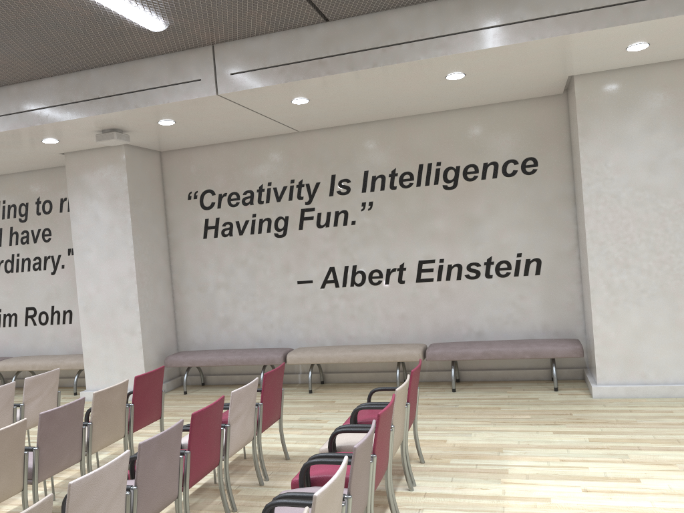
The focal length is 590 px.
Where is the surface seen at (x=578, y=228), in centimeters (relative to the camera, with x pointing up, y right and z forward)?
(34, 286, 715)

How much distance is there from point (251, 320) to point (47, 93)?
392 centimetres

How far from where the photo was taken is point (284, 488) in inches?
185

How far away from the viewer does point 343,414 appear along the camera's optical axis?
6.63 metres

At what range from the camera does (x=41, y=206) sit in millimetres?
9543

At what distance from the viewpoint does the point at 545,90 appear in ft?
22.8

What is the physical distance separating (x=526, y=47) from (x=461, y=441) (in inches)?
142

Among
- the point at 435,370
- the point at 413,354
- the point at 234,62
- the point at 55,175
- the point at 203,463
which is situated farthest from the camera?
the point at 55,175

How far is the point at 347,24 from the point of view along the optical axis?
218 inches

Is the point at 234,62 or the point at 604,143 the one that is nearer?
the point at 234,62

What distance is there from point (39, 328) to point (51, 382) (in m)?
4.27

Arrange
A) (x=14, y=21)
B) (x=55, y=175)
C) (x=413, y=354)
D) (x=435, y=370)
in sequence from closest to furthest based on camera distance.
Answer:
(x=14, y=21) → (x=413, y=354) → (x=435, y=370) → (x=55, y=175)

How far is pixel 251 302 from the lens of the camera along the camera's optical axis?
856cm

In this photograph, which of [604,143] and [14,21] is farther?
[604,143]

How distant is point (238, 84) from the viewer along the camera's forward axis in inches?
231

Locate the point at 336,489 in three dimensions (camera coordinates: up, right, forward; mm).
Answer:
(-1026, -25, 2609)

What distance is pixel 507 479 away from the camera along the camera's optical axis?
14.9 feet

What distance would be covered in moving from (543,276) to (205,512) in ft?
16.2

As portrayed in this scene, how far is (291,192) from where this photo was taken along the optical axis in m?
8.31

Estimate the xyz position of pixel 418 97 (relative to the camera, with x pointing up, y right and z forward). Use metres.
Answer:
(1.82, 0.88, 6.79)

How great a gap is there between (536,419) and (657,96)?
3.58 m

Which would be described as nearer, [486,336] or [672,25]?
[672,25]

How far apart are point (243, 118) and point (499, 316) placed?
404 cm
